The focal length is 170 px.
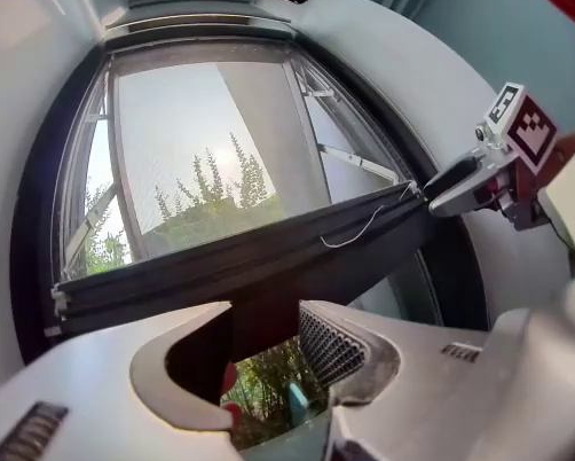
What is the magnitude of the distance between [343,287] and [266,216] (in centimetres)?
40.5

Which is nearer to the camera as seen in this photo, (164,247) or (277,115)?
(164,247)

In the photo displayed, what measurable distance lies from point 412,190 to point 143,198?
69.3cm

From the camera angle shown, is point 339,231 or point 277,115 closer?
point 339,231

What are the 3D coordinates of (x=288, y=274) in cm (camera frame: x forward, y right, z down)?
(19.3, 0.1, 5.0)

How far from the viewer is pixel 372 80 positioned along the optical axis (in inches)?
15.30

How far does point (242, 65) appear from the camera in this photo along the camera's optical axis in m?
0.48

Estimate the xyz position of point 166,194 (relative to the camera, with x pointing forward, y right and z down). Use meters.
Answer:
(0.426, -0.348, -0.101)

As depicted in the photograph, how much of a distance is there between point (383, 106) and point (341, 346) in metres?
0.56

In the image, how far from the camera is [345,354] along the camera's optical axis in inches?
2.97

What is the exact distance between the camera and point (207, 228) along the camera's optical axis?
497mm

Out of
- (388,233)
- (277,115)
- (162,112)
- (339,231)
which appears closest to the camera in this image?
(339,231)

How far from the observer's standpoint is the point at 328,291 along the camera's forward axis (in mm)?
211

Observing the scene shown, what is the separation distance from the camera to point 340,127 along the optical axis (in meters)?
0.52

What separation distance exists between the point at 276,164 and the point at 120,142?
0.50 metres

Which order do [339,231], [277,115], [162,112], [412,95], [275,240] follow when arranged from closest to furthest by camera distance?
[275,240] → [339,231] → [412,95] → [162,112] → [277,115]

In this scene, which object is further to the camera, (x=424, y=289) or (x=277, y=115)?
(x=277, y=115)

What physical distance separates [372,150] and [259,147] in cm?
35.9

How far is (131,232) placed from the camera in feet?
1.23

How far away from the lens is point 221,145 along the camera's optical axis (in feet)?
1.59

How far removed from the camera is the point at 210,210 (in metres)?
0.49

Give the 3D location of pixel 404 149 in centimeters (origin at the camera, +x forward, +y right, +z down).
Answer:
(37.6, 30.4, -20.0)

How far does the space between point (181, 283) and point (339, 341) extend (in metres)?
0.15
